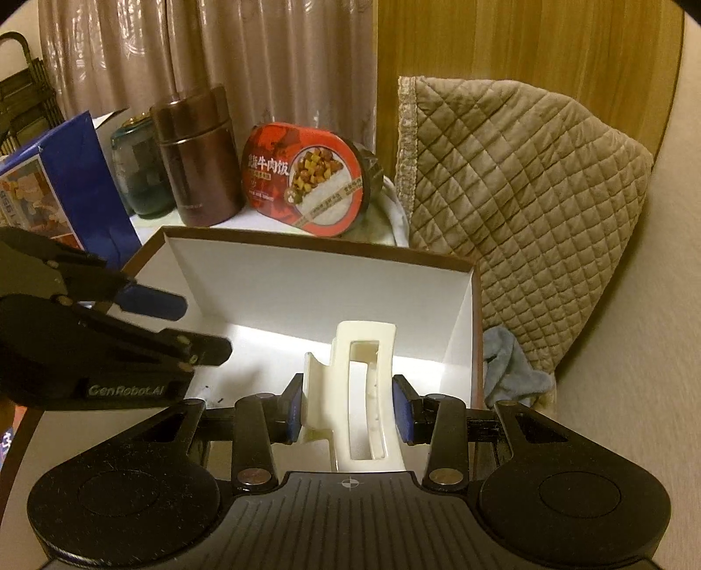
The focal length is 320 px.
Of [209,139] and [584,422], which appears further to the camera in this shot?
[584,422]

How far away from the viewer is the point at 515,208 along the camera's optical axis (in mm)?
412

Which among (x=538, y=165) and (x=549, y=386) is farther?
(x=549, y=386)

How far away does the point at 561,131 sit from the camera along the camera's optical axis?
12.92 inches

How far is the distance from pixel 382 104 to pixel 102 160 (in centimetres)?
37.0

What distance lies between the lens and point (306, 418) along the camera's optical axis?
4.67 inches

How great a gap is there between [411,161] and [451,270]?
252 mm

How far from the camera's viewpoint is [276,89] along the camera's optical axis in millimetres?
1066

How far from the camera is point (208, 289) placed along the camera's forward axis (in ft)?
0.912

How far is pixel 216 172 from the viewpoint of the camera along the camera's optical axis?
1.293 feet

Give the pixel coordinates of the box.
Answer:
(307, 281)

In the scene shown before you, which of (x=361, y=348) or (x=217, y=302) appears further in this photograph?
(x=217, y=302)

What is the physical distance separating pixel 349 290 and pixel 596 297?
1.615ft

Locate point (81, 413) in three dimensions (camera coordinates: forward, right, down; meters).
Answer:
(0.164, -0.188, 0.077)

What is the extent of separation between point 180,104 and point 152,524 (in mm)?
434

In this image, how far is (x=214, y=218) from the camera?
43.0 cm

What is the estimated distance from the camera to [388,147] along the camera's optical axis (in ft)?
1.444

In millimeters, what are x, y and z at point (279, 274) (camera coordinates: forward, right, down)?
(241, -52, -22)
